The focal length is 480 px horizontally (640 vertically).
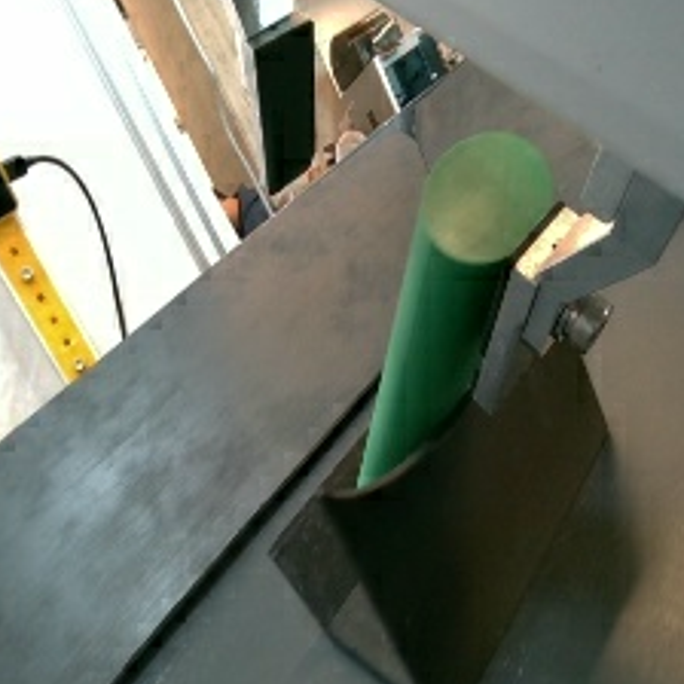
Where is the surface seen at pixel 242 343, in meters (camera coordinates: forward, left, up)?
(0.442, 0.091, -0.001)

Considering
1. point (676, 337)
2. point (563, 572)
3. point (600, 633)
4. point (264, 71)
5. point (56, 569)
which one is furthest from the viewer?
point (56, 569)

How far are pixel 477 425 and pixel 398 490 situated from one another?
37 millimetres

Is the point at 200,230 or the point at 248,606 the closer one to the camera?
the point at 248,606

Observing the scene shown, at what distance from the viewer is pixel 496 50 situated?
0.095 meters

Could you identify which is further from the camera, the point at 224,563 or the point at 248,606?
the point at 224,563

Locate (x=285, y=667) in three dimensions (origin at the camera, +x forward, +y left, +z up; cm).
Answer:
(22.4, 2.7, -11.6)

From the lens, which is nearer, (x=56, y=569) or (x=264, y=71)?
(x=264, y=71)

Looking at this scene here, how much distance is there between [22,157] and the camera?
1.507 feet

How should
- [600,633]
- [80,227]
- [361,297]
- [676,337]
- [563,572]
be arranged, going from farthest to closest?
[80,227] > [361,297] > [676,337] > [563,572] > [600,633]

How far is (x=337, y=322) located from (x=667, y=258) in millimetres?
263

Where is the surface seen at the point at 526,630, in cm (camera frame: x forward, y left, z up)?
(16.0, -6.3, -7.4)

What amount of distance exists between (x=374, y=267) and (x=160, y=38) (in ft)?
11.598

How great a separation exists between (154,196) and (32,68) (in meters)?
0.151

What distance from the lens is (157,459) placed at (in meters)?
0.381

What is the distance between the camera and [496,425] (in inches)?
6.69

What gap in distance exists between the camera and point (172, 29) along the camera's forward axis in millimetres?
3221

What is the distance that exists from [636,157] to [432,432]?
9.2 centimetres

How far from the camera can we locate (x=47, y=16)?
521 millimetres

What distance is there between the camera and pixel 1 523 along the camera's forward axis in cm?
35.8

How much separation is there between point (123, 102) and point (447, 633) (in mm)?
546

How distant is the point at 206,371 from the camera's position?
16.80 inches

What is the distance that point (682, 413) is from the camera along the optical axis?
18.7 cm
